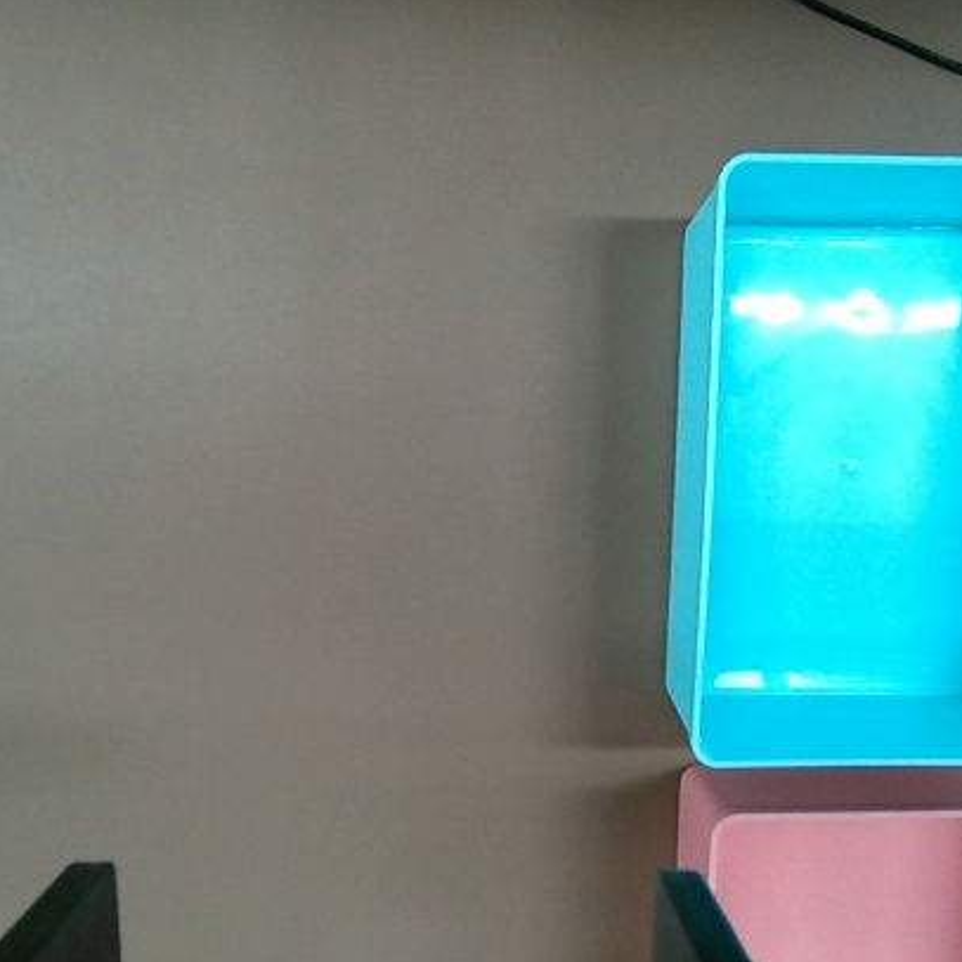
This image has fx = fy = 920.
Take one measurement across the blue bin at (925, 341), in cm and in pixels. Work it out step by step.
Real size ≈ 31.7 cm
Opposite edges: (912, 763), (939, 159)
Apparent size = √((939 − 912)² + (763 − 159)²) = 605 px
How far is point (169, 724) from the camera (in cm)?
59.1
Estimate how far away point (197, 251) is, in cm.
54.9
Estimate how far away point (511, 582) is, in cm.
58.2
